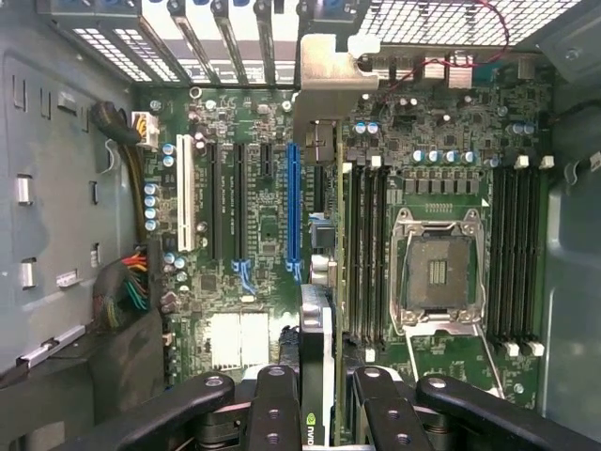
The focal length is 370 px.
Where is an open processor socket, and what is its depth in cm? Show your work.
Position in the image: (437, 272)
Edge pixels: (437, 221), (437, 329)
Apparent size = 329 − 221 = 108 px
True size ≈ 8.5 cm
Distance = focal length × true size / apparent size = 370 × 8.5 / 108 = 29.1 cm
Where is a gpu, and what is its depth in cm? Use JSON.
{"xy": [317, 318], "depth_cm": 13.3}
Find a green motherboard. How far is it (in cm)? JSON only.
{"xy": [263, 225], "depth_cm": 29.0}
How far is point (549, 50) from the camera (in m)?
0.24
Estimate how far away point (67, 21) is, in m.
0.18
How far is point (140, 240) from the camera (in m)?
0.28
